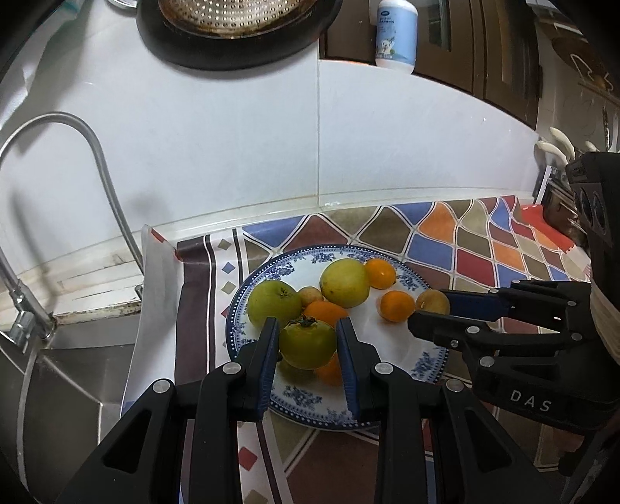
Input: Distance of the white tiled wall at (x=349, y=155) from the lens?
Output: 29.1 cm, roughly.
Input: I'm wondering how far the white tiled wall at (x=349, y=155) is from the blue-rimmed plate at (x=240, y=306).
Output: I get 23.2 cm.
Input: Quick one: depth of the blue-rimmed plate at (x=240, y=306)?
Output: 22.6 cm.
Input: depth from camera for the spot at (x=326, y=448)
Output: About 13.5 cm.
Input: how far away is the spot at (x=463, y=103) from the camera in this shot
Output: The camera is 26.5 cm from the spot at (x=463, y=103).
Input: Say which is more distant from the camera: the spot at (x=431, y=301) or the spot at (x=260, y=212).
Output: The spot at (x=260, y=212) is the more distant one.
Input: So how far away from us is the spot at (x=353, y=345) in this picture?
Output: Roughly 9.4 cm from the viewpoint.
